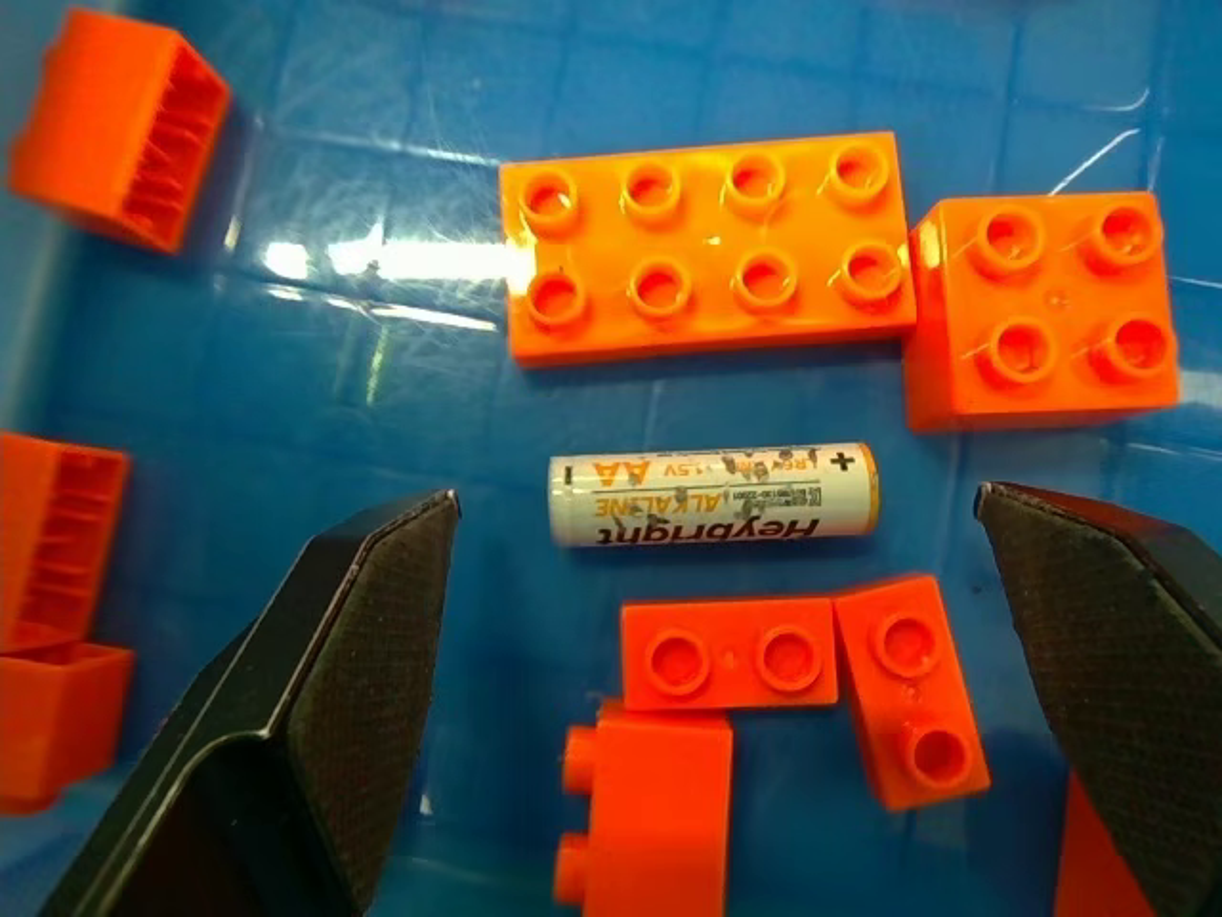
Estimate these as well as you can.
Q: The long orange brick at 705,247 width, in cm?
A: I'd put it at 3 cm.
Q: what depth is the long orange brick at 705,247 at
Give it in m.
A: Depth: 0.11 m.
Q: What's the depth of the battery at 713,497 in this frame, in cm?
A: Looks like 11 cm.
